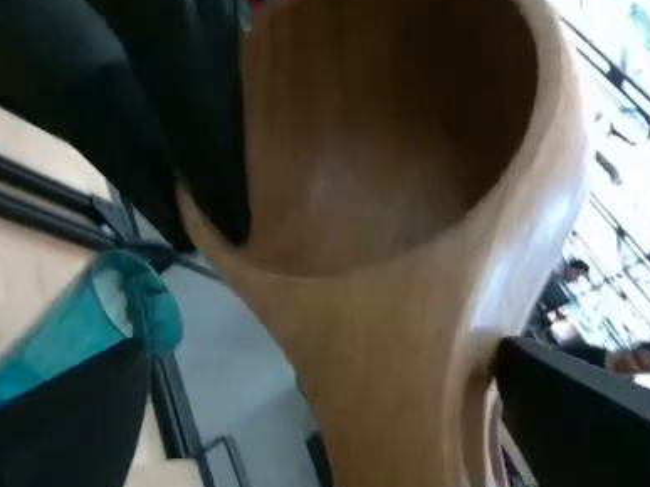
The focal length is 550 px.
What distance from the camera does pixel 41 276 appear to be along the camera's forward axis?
527 mm

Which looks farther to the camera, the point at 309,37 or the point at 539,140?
the point at 309,37

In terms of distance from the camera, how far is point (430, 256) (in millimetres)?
99

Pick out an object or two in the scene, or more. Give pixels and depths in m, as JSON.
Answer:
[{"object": "handle", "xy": [435, 432], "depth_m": 0.093}]

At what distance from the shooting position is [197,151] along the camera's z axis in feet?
0.401

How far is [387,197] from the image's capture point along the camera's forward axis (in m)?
0.154

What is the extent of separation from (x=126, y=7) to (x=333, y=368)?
3.09 inches

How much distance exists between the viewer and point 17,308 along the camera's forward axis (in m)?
0.474

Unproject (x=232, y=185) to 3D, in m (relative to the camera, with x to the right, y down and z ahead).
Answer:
(-0.022, -0.014, 0.128)

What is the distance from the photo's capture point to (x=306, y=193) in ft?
0.493

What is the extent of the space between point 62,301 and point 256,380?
7.397ft

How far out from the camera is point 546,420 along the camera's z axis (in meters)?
0.091

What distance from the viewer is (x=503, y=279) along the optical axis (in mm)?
100

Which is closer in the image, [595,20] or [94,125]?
[94,125]

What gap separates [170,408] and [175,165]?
0.499 meters

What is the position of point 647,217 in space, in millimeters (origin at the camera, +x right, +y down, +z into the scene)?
(2096, -165, 3770)

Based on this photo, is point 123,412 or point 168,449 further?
point 168,449

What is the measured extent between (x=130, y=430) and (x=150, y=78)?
0.232 ft
